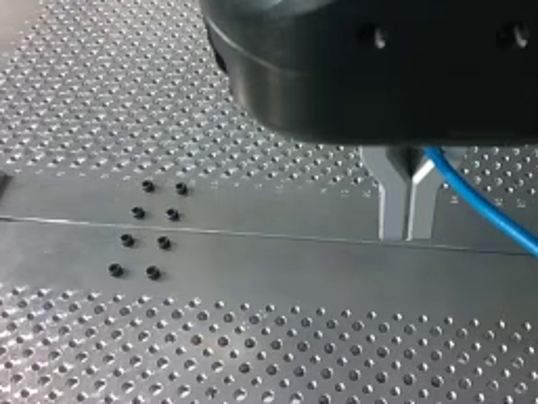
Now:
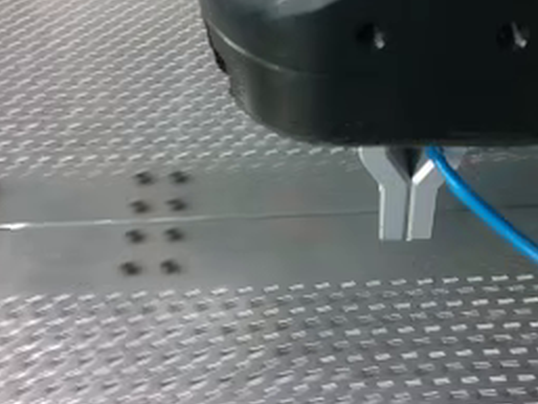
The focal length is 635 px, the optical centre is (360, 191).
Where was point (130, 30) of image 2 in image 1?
[163, 49]
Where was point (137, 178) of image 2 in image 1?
[142, 186]
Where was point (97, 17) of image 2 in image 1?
[134, 35]
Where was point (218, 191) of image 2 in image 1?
[218, 206]
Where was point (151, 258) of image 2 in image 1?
[142, 263]
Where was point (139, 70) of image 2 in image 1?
[164, 86]
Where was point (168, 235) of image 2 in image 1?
[162, 242]
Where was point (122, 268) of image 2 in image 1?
[112, 269]
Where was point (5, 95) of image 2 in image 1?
[38, 96]
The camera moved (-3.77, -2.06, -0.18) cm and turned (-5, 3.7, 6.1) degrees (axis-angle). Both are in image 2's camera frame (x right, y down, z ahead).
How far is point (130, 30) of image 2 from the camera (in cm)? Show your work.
In image 1: (163, 49)
Lens distortion: small
Without the rotation = (163, 49) rotated by (5, -3.7, -6.1) degrees = (94, 11)
Disparity in x = 94 - 130 = -36 px
Pixels from centre = 94 - 360 = -266 px
Depth = (focal length * move right - pixels from centre * move ahead) / disparity = (635 * (-3.77) - (-266) * (-0.18)) / (-36) = (-2393.95 - 47.88) / (-36) = -2441.83 / (-36) = 67.8 cm
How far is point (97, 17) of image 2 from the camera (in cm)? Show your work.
In image 1: (134, 35)
Lens distortion: small
Without the rotation = (134, 35) rotated by (5, -3.7, -6.1) degrees = (61, -1)
Disparity in x = 61 - 97 = -36 px
Pixels from centre = 61 - 360 = -299 px
Depth = (focal length * move right - pixels from centre * move ahead) / disparity = (635 * (-3.77) - (-299) * (-0.18)) / (-36) = (-2393.95 - 53.82) / (-36) = -2447.77 / (-36) = 68.0 cm
